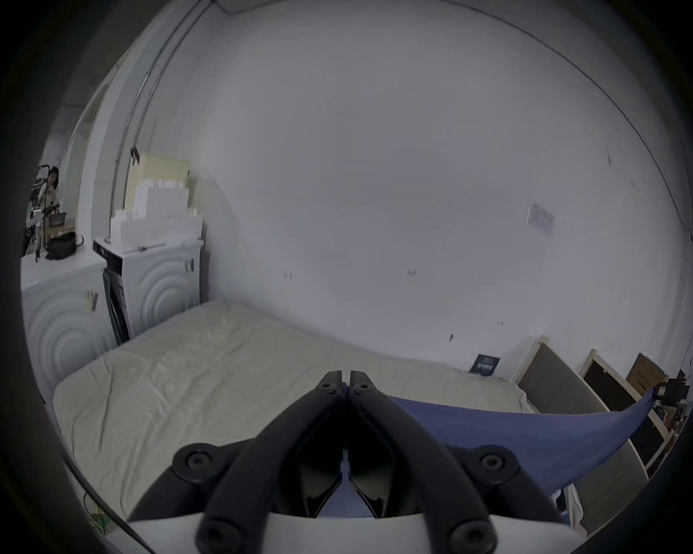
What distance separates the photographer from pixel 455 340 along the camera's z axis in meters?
1.060

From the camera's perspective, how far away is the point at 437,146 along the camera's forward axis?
2.846ft

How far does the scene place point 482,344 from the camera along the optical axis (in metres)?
1.032

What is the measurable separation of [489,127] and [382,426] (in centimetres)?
133.1

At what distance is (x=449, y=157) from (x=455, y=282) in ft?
2.083

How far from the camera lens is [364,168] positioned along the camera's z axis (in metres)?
0.970

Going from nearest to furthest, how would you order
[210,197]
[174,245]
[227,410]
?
[227,410] < [174,245] < [210,197]

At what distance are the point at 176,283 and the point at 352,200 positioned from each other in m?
1.085

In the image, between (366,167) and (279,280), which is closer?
(366,167)

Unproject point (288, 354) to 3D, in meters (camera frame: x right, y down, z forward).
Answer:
(-0.260, 0.351, 0.901)

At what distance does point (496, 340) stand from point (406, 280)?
0.671 metres

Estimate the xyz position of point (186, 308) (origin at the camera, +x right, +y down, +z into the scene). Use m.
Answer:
(-0.996, 0.194, 1.078)

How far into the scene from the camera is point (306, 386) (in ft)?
2.431

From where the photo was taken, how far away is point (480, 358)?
1.049m

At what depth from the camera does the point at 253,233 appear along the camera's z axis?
116.2cm

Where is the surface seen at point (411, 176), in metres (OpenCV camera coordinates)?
(0.314, -0.488, 0.935)

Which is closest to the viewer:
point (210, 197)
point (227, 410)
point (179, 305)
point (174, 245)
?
point (227, 410)

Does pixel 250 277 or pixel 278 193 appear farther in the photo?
pixel 250 277

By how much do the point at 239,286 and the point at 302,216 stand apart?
618 millimetres

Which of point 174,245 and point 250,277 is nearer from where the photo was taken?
point 174,245

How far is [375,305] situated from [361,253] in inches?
11.08

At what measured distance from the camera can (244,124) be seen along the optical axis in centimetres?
102.1

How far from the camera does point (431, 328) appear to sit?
1.073 meters
